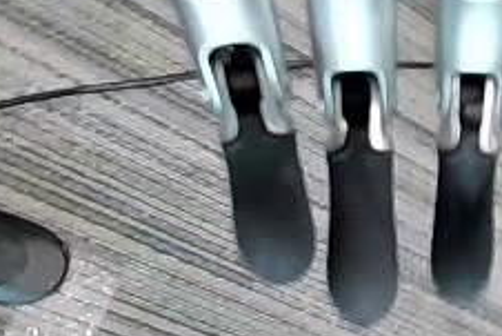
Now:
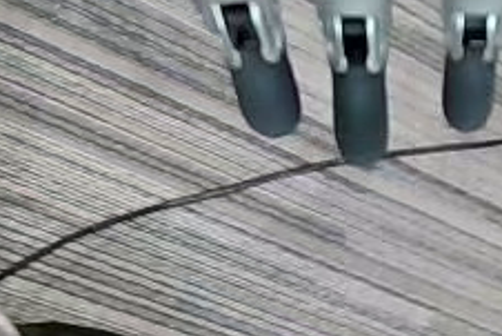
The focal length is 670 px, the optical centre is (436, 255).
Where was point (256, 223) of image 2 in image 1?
[176, 118]
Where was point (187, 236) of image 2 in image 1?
[102, 124]
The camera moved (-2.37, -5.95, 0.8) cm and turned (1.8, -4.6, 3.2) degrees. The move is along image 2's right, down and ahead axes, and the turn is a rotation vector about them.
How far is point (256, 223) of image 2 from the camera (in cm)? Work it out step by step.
Same point in image 1: (176, 118)
Lens distortion: small
Without the rotation = (176, 118) rotated by (-1.8, 4.6, -3.2) degrees = (231, 156)
Disparity in y = 156 - 223 = -67 px
Pixels from centre = 156 - 255 = -99 px
Depth = (focal length * move down - pixels from centre * move ahead) / disparity = (670 * (-5.95) - (-99) * 0.8) / (-67) = (-3986.5 - (-79.2)) / (-67) = -3907.3 / (-67) = 58.3 cm
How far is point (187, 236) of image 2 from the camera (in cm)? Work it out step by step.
Same point in image 1: (102, 124)
Lens distortion: small
Without the rotation = (102, 124) rotated by (-1.8, 4.6, -3.2) degrees = (162, 167)
Disparity in y = 167 - 236 = -69 px
Pixels from centre = 167 - 255 = -88 px
Depth = (focal length * move down - pixels from centre * move ahead) / disparity = (670 * (-5.95) - (-88) * 0.8) / (-69) = (-3986.5 - (-70.4)) / (-69) = -3916.1 / (-69) = 56.8 cm
